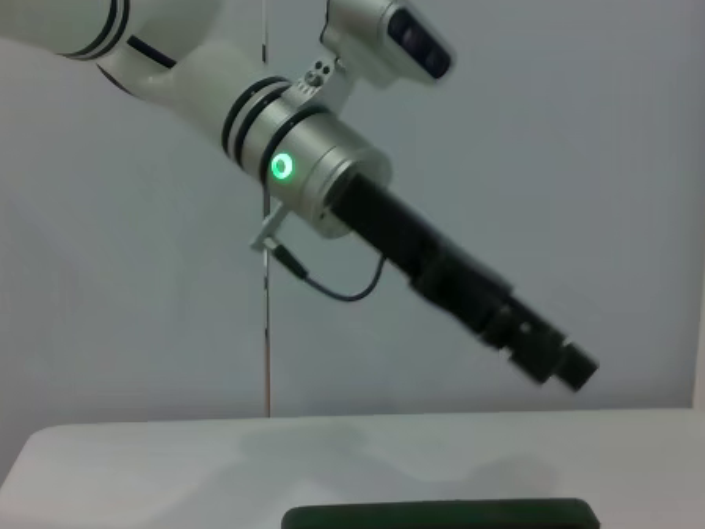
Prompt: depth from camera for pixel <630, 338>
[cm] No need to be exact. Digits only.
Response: 81

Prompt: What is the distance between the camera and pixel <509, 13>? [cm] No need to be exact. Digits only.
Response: 75

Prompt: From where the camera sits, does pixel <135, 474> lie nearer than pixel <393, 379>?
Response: Yes

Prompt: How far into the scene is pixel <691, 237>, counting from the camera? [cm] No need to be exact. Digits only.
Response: 80

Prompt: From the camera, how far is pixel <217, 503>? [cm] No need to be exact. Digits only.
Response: 61

